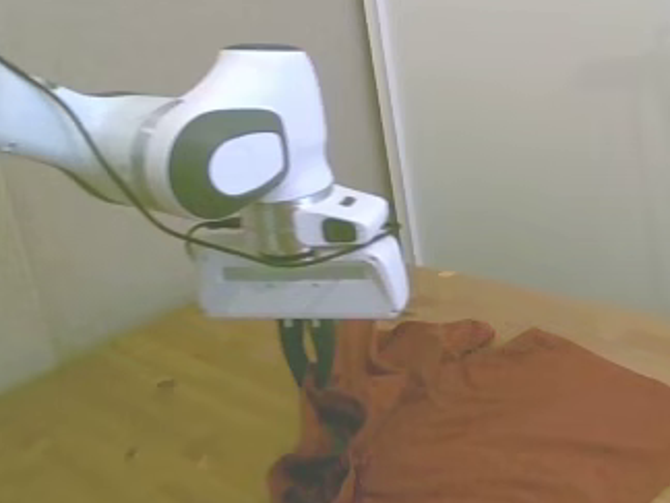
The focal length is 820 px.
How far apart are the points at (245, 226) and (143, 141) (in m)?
0.134
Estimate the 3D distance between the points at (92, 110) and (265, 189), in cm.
16.0
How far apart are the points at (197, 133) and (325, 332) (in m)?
0.251
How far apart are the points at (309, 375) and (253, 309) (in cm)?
8.7
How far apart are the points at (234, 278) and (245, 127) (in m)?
0.191
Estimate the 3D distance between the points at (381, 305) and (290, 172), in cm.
14.8
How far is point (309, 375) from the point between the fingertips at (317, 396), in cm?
2.9
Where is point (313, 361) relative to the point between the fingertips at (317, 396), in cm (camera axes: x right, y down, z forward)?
0.0, -4.1, -2.4
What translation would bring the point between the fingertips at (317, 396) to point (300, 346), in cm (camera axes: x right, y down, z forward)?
-1.2, -5.5, -2.7
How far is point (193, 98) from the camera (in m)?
0.652
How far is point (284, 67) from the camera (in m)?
0.688
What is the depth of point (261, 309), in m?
0.772
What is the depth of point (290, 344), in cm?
78.6
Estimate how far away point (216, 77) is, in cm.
67.0
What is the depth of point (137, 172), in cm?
63.8
